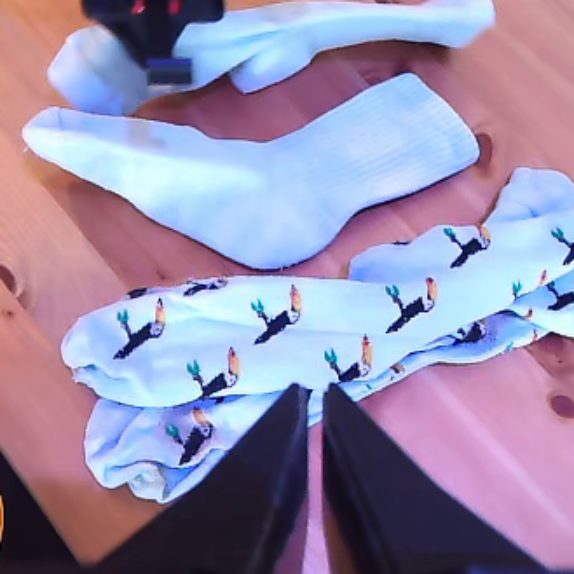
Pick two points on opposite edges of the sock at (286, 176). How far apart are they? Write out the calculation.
Actual size ≈ 19.2 cm
Endpoints: (116, 193), (478, 157)
Size in pixels = √((478 − 116)² + (193 − 157)²) = 364 px
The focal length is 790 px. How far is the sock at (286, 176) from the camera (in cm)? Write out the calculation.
Distance = focal length × actual size ÷ size in pixels = 790 × 19.2 ÷ 364 = 41.7 cm
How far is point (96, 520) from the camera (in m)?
0.339
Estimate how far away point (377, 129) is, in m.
0.424
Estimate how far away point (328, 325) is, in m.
0.356
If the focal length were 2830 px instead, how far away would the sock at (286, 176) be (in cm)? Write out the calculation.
Distance = focal length × actual size ÷ size in pixels = 2830 × 19.2 ÷ 364 = 149.3 cm
